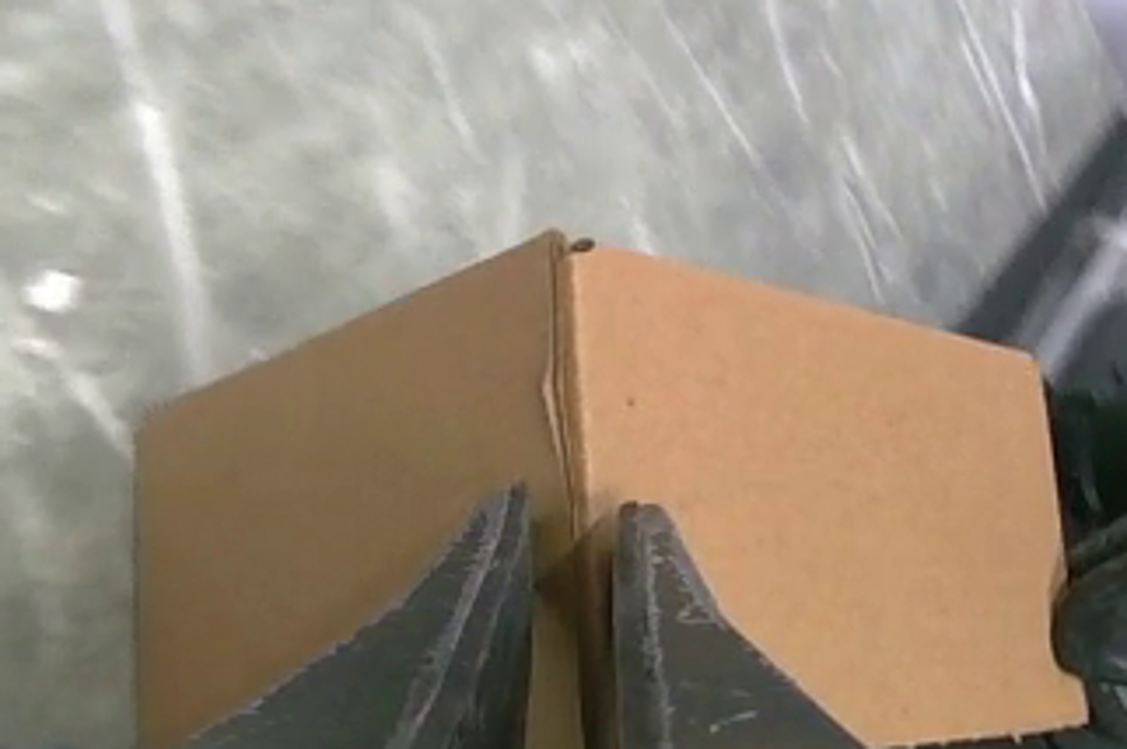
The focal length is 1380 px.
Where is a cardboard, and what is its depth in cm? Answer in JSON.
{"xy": [848, 463], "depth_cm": 18.3}
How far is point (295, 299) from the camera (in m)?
0.257
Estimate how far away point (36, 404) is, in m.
0.215
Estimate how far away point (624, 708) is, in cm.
9.2
